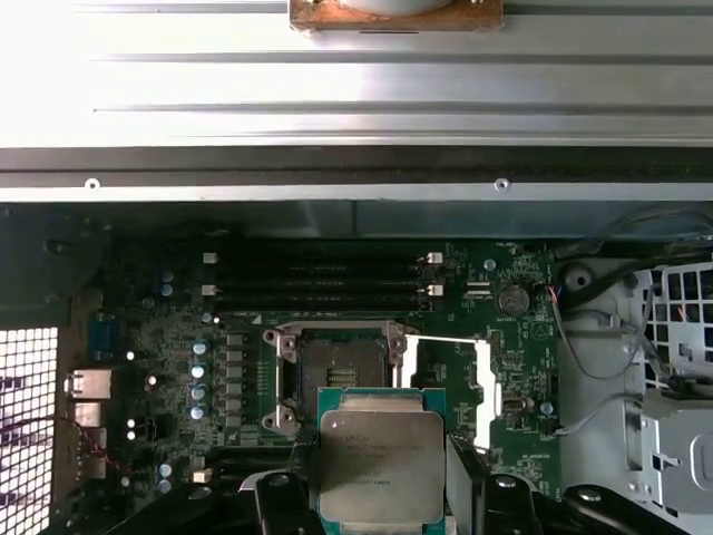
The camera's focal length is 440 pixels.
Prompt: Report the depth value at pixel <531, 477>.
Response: ~28.4 cm

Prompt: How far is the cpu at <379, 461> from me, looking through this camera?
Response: ~14.8 cm

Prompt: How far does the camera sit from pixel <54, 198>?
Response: ~14.7 cm

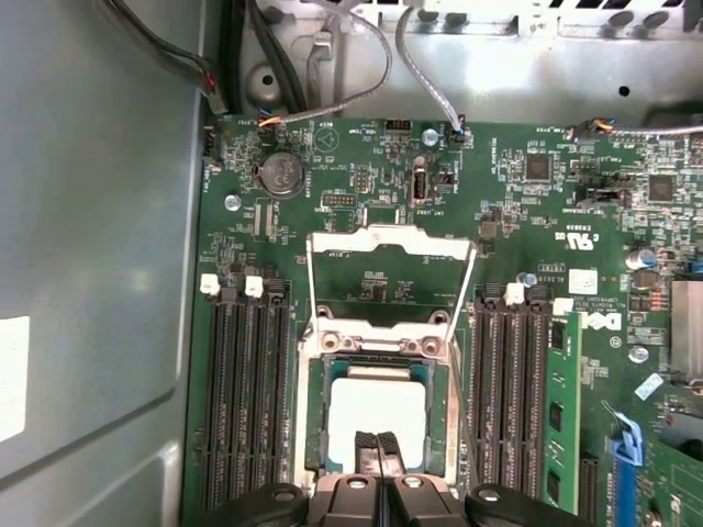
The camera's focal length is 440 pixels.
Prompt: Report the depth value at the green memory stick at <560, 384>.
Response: ~18.3 cm

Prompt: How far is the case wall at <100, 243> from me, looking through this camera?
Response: ~14.0 cm

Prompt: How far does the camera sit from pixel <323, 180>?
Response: ~21.1 cm

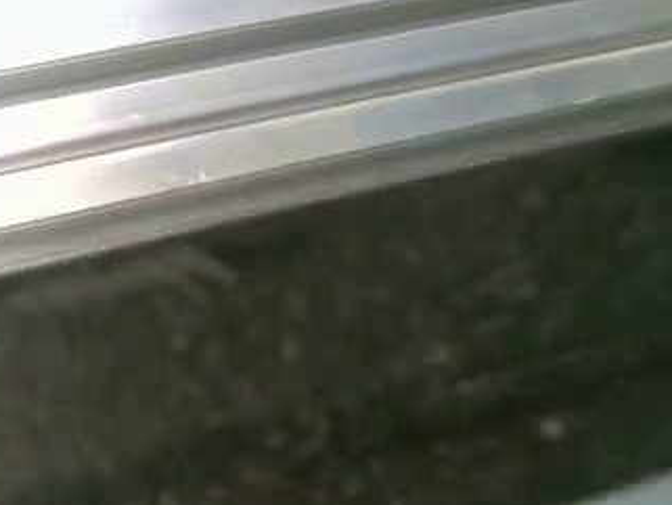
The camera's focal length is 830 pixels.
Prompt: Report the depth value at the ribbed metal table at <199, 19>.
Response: ~22.2 cm

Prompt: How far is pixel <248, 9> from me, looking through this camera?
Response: ~22.6 cm

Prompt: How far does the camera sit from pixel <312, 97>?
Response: ~22.3 cm

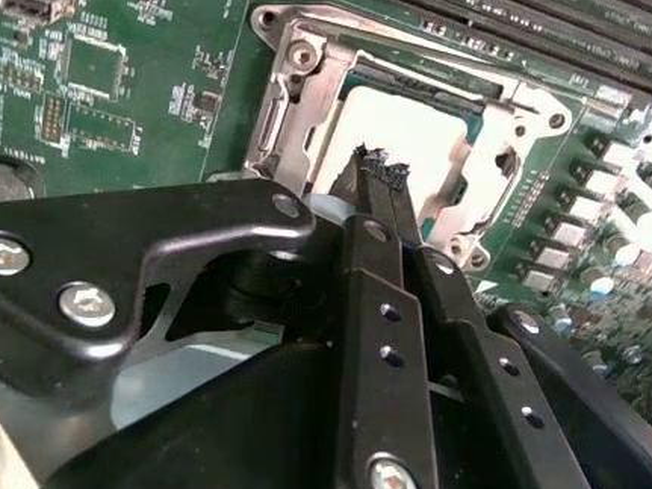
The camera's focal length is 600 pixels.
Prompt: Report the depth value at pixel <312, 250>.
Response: ~11.5 cm

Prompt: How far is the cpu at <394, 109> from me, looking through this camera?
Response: ~17.5 cm

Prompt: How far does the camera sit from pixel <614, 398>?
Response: ~10.8 cm

